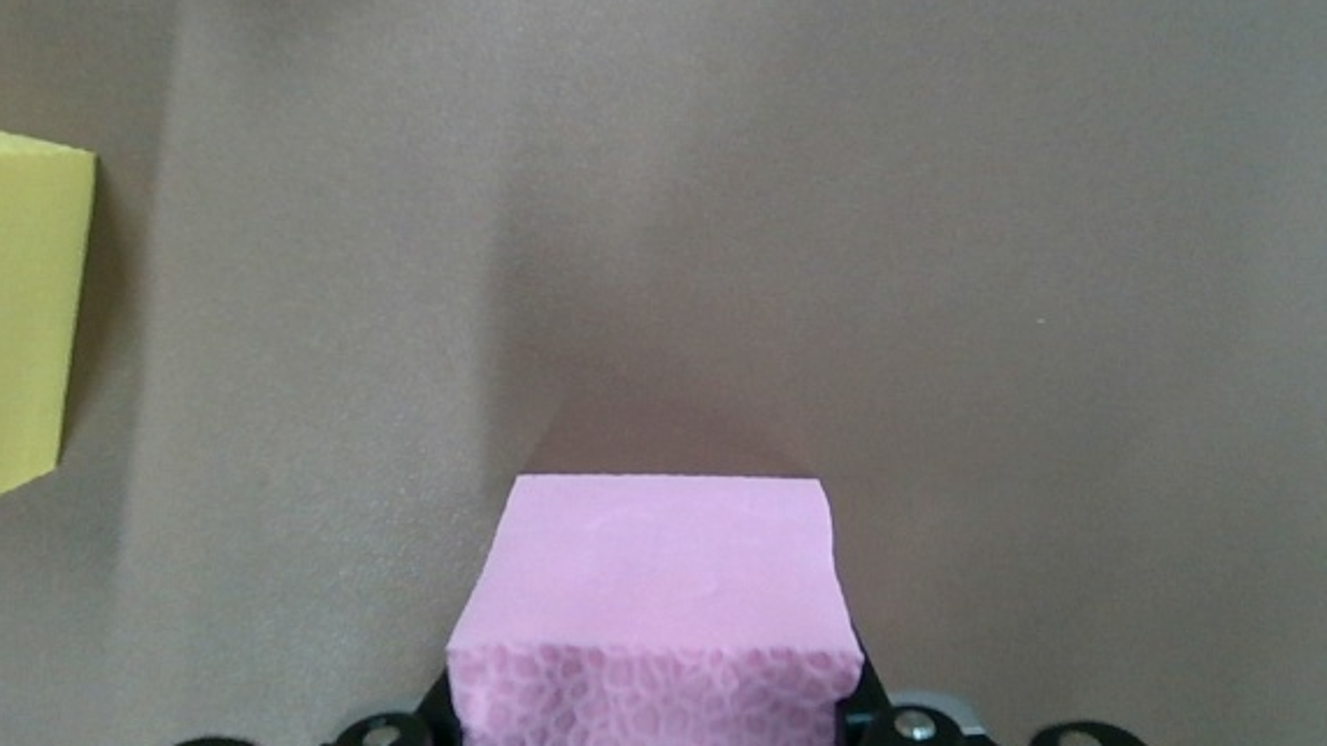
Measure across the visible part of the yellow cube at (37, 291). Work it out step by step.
True size ≈ 6.1 cm
Opposite edges: (37, 140), (37, 477)
Size in the image = 477 - 140 = 337 px
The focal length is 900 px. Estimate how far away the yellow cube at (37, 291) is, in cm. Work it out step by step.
Distance = focal length * true size / size in the image = 900 * 6.1 / 337 = 16.3 cm
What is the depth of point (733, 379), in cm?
17.5
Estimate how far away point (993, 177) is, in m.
0.170
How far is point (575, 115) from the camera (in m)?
0.165
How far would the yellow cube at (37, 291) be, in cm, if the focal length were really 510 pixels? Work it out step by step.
Distance = focal length * true size / size in the image = 510 * 6.1 / 337 = 9.2 cm
